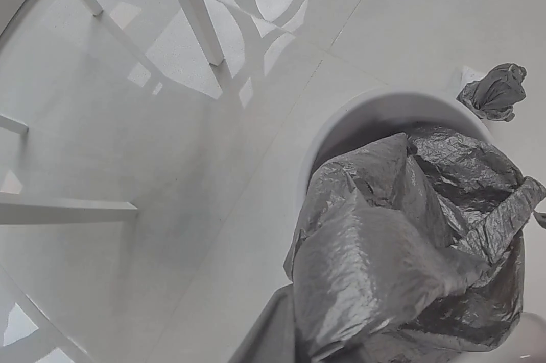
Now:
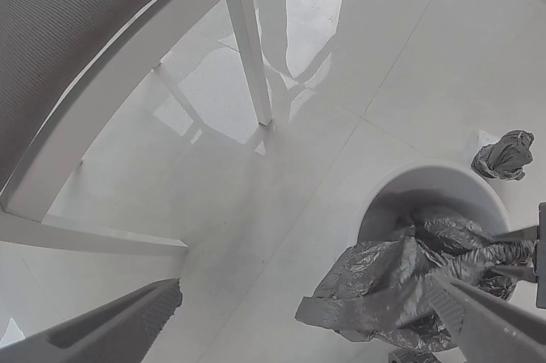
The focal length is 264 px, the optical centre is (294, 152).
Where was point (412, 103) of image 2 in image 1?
[387, 36]
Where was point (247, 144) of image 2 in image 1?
[198, 88]
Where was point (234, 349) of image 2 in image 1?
[198, 318]
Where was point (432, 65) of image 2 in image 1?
out of view
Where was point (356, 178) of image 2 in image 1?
[322, 120]
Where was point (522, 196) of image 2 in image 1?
[511, 141]
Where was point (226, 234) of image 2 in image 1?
[178, 192]
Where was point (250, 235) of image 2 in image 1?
[204, 191]
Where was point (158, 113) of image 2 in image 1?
[101, 65]
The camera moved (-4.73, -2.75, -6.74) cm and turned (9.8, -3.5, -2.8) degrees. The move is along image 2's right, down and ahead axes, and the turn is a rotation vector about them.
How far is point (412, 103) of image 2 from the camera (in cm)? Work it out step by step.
In image 1: (387, 36)
Lens distortion: too large to triangulate
Depth by eye ≈ 61.7 cm
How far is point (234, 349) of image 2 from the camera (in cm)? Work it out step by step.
In image 1: (198, 318)
Lens distortion: too large to triangulate
Depth by eye ≈ 42.4 cm
